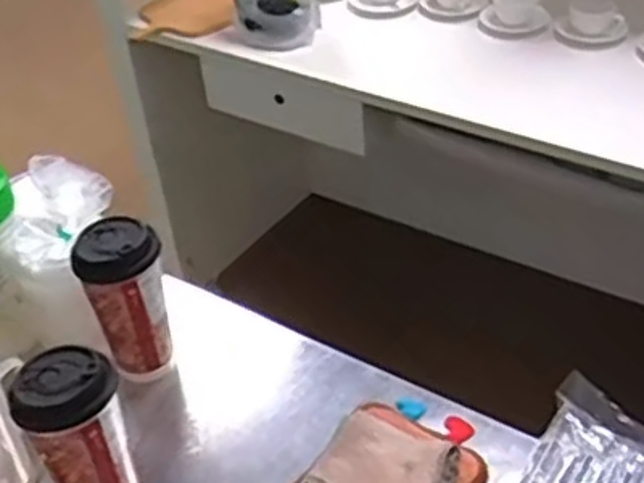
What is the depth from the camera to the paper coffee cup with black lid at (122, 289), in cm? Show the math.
Edges: (97, 220), (165, 372)
Physical span across the line of sight: about 17.6 cm
Apparent span = sqrt((165 - 97)^2 + (372 - 220)^2) = 167 px
Focal length: about 910 px
Depth = focal length * physical span / apparent span = 910 * 17.6 / 167 = 95.9 cm
